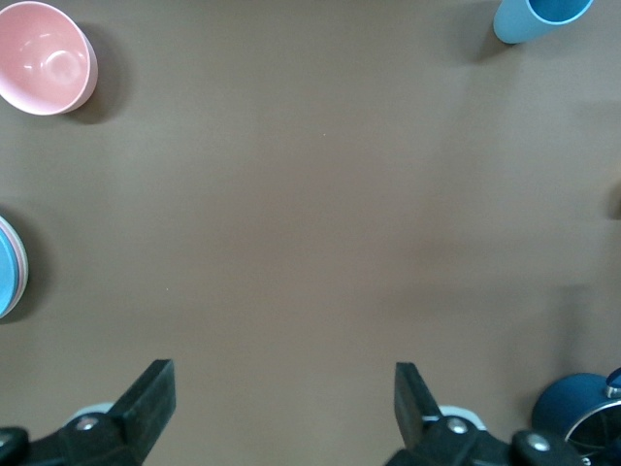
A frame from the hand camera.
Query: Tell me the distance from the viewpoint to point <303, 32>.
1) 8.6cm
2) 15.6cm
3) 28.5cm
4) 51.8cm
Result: 4
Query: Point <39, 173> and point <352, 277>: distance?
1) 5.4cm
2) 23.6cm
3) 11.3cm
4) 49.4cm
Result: 4
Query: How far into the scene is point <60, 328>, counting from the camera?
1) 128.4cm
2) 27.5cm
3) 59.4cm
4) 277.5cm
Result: 3
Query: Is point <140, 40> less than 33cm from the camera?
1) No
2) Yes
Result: 1
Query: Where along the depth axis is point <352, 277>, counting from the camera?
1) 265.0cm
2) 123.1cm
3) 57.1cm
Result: 3
